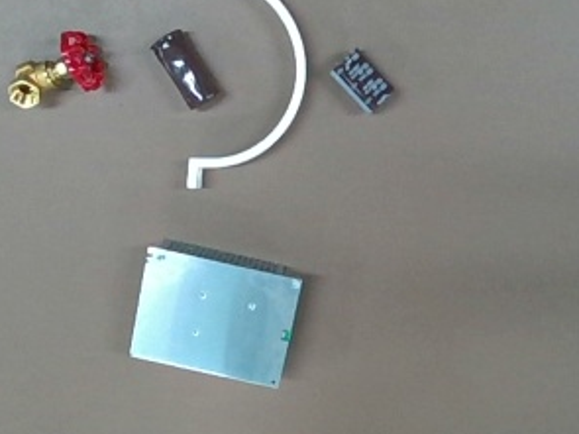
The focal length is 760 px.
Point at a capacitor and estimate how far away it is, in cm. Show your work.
Position in the image: (185, 69)
Edges: (165, 34), (210, 105)
Apparent size = sqrt((210 - 165)^2 + (105 - 34)^2) = 84 px
Physical size: about 6.7 cm
Depth = focal length * physical size / apparent size = 760 * 6.7 / 84 = 60.6 cm
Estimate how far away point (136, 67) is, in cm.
64.1
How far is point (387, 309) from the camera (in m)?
0.663
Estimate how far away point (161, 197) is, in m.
0.658
